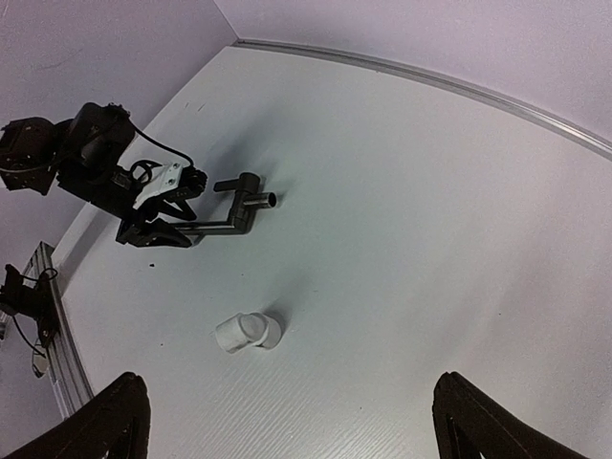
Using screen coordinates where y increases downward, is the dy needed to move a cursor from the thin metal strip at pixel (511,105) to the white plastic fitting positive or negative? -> Positive
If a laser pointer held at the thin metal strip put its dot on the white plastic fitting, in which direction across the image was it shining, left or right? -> Left
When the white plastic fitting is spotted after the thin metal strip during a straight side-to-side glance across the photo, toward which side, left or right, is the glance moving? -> Left
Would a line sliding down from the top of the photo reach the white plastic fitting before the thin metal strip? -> No
